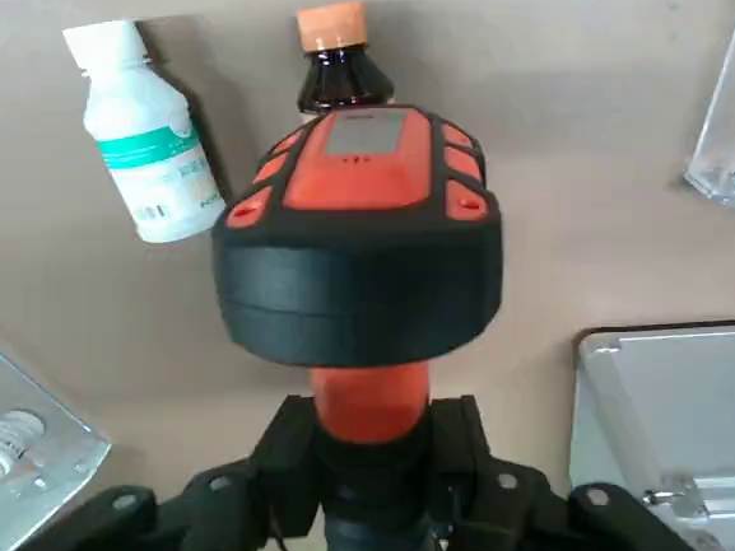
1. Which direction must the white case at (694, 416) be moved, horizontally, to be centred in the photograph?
left
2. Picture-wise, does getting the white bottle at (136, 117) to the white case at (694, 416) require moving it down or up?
down
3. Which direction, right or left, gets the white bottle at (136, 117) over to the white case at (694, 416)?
right
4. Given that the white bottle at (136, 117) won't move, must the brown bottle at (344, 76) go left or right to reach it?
left
